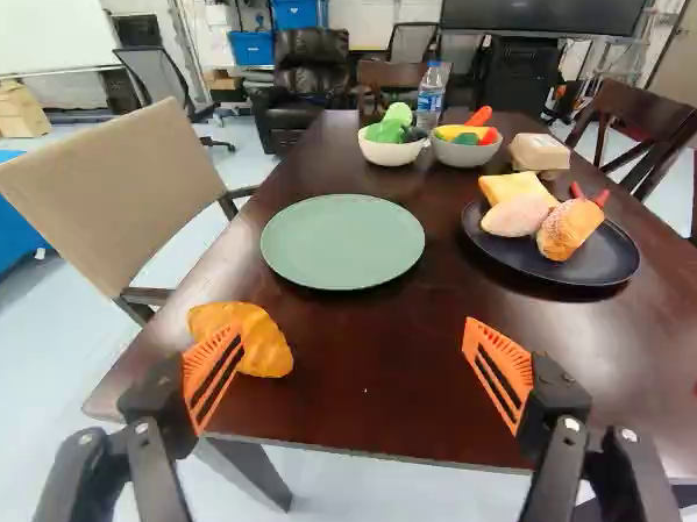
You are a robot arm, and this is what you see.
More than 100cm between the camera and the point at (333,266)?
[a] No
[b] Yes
[a] No
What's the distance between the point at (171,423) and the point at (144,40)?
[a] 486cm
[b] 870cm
[a] 486cm
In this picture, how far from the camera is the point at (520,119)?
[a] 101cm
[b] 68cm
[a] 101cm
